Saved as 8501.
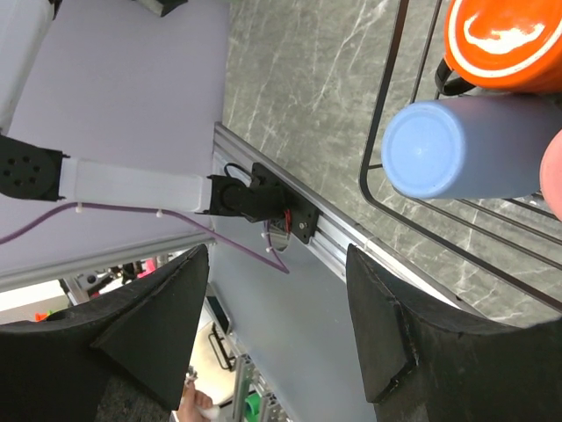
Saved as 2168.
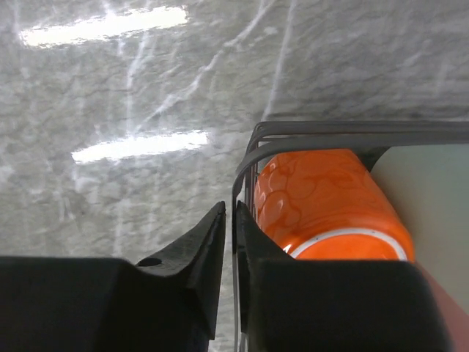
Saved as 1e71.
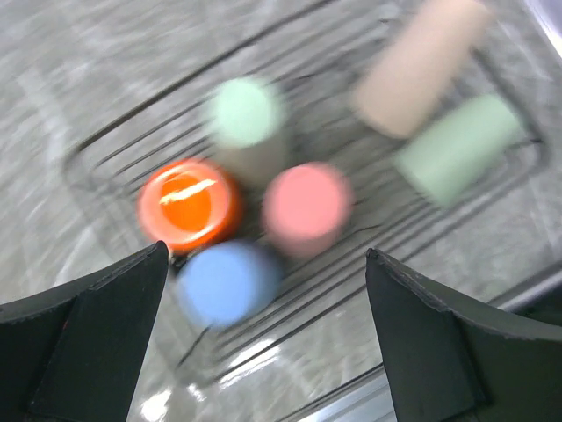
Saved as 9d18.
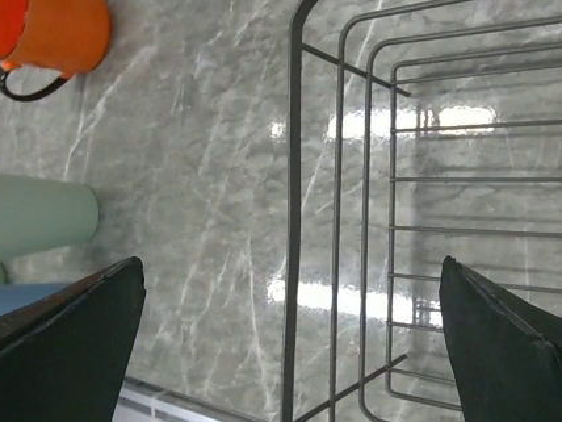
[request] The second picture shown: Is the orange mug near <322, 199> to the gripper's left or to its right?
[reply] Right.
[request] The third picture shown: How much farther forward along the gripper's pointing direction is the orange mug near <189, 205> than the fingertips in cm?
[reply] 12.6 centimetres.
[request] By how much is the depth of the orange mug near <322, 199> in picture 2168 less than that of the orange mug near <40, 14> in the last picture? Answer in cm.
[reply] 27.8 centimetres.
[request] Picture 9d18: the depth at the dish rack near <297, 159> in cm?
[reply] 25.7 centimetres.
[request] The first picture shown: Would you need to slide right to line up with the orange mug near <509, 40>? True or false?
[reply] True.
